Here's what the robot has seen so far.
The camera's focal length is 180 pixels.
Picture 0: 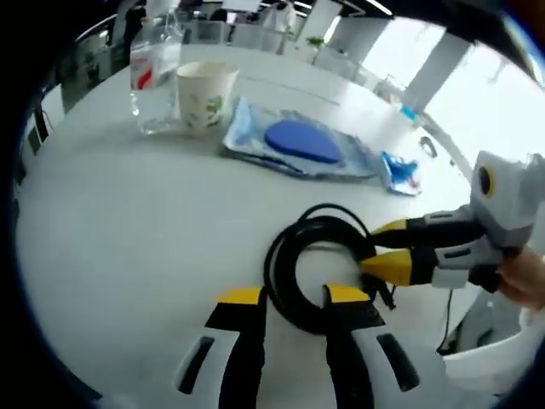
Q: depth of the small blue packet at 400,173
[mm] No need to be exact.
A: It's about 292 millimeters away.
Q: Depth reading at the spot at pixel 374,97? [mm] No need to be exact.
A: The camera is 807 millimeters from the spot at pixel 374,97.
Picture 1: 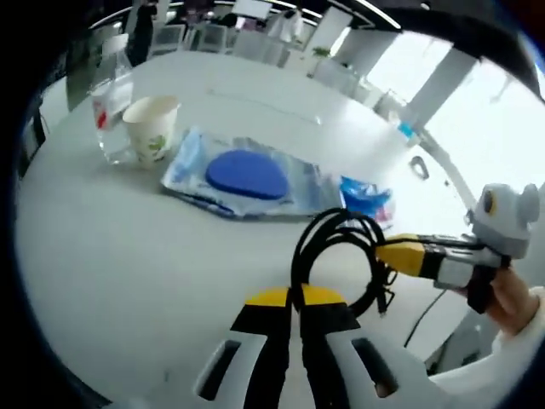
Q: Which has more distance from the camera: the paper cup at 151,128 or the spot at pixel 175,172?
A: The spot at pixel 175,172 is the farther one.
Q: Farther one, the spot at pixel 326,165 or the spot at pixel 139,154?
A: The spot at pixel 326,165.
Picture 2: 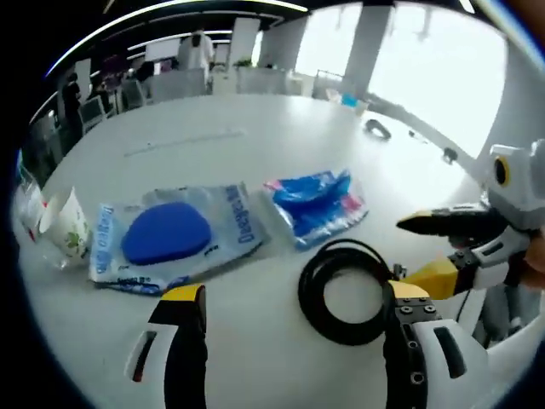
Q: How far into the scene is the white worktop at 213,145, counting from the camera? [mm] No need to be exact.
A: Roughly 329 millimeters from the viewpoint.
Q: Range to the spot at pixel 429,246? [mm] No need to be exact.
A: 231 millimeters, roughly.
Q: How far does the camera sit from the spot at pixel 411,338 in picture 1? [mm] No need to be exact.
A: Depth: 188 millimeters.
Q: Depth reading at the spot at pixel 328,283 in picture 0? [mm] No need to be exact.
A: It's 145 millimeters away.
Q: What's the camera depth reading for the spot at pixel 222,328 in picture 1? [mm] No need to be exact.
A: The spot at pixel 222,328 in picture 1 sits about 130 millimeters away.
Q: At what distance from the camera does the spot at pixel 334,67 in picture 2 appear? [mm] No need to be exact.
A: Roughly 2376 millimeters from the viewpoint.
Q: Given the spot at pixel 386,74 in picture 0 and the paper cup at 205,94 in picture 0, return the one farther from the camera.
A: It would be the spot at pixel 386,74 in picture 0.
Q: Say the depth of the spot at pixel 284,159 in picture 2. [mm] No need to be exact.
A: Roughly 329 millimeters.
